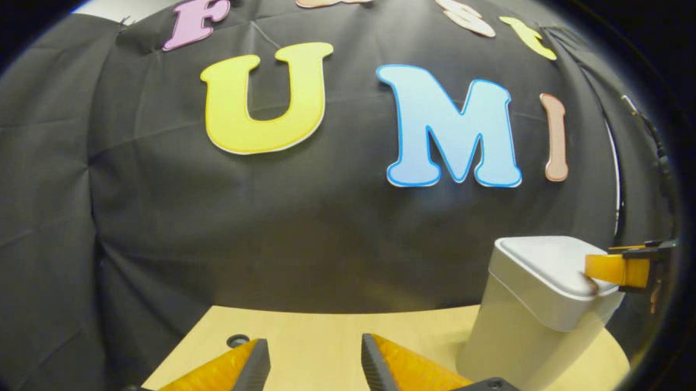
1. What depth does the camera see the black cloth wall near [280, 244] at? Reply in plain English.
548 millimetres from the camera.
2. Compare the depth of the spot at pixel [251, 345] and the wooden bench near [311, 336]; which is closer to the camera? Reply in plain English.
The spot at pixel [251, 345] is closer.
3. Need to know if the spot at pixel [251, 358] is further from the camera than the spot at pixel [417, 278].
no
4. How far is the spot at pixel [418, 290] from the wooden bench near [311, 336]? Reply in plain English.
~300 millimetres
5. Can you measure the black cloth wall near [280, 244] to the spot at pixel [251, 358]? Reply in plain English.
Approximately 466 millimetres.
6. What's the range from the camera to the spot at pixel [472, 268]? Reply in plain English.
The camera is 562 millimetres from the spot at pixel [472, 268].
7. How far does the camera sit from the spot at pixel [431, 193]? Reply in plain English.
Approximately 537 millimetres.
